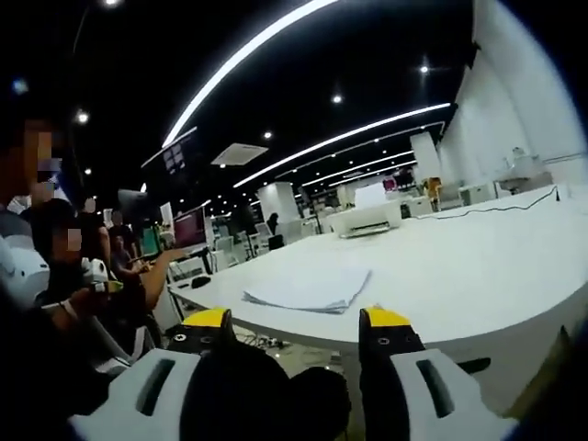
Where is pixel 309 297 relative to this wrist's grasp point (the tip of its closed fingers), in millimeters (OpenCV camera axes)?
(21, 109, 279)

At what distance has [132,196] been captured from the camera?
1409 millimetres

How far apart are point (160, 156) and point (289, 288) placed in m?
1.190

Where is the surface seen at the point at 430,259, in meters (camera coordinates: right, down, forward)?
(0.337, 0.090, 0.389)

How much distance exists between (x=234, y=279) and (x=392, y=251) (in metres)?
0.591

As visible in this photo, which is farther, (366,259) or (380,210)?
(380,210)

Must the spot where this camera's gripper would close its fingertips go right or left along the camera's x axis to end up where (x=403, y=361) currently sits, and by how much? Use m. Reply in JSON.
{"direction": "right", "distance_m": 0.029}

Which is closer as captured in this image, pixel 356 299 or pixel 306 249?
pixel 356 299

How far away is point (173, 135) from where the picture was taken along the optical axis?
2.237 m

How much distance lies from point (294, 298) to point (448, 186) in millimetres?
3286

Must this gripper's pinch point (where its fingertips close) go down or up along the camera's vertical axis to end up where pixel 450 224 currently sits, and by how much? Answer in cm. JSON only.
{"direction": "up", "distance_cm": 4.9}

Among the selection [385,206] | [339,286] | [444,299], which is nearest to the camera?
[444,299]

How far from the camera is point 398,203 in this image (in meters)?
0.914

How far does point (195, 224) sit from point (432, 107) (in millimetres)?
4834

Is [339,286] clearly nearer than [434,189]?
Yes

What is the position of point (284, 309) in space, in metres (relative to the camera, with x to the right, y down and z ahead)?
(-0.022, 0.179, 0.375)

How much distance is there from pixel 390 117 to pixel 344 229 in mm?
3852

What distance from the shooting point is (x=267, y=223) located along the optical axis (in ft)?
13.825

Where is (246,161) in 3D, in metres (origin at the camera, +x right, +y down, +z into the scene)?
(-1.105, -1.425, 4.203)

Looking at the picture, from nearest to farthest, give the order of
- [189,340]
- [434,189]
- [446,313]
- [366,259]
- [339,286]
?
[189,340], [446,313], [339,286], [366,259], [434,189]

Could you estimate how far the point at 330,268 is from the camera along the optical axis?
0.579 meters

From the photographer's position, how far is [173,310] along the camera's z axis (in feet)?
5.640

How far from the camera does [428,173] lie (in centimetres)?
457.7

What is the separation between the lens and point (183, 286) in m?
0.762

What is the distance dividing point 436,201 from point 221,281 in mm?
3378

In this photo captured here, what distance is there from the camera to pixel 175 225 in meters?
1.180

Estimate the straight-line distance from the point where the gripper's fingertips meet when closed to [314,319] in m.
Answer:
0.210
